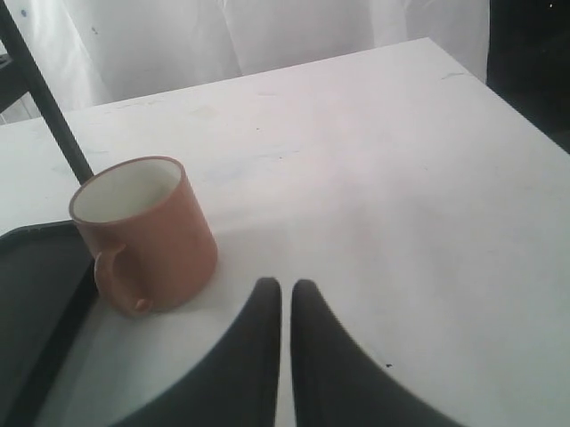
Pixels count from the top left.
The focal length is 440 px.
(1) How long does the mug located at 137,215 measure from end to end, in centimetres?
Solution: 12.3 cm
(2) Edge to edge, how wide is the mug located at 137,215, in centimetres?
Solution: 8.2 cm
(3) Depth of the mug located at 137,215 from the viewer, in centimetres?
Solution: 29.3 cm
